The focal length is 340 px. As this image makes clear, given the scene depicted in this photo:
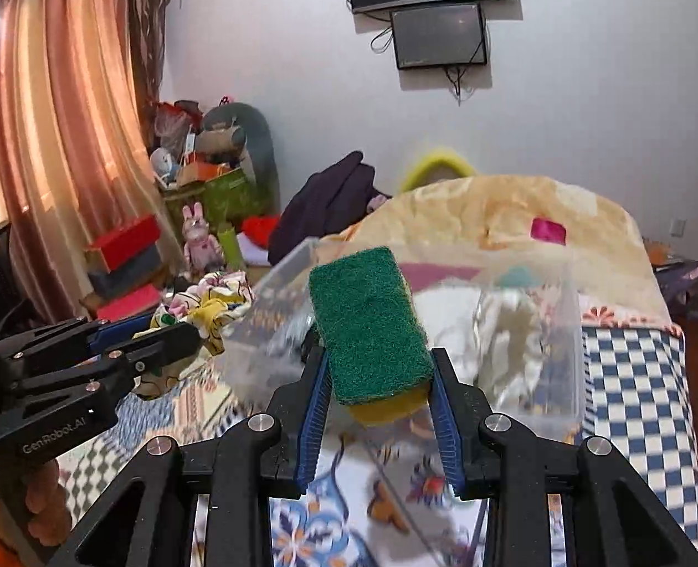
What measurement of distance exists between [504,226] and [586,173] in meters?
0.98

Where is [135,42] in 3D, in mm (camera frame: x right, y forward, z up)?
(-1350, 1399, 1450)

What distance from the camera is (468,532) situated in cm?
15.5

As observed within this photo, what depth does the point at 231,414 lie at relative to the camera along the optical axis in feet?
0.91

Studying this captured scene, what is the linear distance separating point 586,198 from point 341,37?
1333 mm

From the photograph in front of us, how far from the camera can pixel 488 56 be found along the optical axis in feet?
3.76

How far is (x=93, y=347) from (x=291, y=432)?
152 mm

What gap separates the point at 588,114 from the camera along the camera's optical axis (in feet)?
3.57

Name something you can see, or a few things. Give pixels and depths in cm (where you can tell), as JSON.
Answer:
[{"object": "white fluffy cloth", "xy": [507, 330], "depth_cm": 18.1}, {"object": "clear plastic bin", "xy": [574, 346]}, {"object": "patchwork cover", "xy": [635, 369], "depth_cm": 20.8}]

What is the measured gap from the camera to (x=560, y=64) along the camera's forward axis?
102.6 cm

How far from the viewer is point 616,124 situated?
3.426 ft

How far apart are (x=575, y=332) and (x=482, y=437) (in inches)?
5.81

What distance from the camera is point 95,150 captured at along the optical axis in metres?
1.34

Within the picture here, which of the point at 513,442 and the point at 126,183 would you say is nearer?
the point at 513,442

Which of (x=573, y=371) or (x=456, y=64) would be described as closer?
(x=573, y=371)

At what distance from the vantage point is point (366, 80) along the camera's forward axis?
55.88 inches

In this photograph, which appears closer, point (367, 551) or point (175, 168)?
point (367, 551)

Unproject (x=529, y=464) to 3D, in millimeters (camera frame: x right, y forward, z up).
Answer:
(38, 58, -39)
